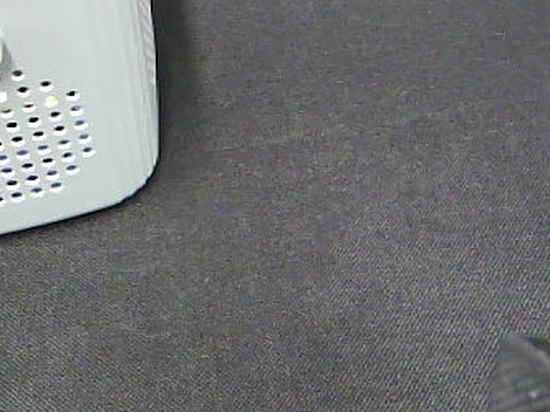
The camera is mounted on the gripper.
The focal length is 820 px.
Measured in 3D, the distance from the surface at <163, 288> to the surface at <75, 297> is 4.4 cm.
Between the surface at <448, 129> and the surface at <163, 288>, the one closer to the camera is the surface at <163, 288>.
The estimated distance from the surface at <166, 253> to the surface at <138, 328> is 4.4 cm.
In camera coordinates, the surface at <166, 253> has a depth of 41.8 cm.
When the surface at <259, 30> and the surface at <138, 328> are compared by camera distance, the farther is the surface at <259, 30>.
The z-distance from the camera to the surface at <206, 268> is 41.3 cm.
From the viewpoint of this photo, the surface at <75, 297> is 40.4 cm away.
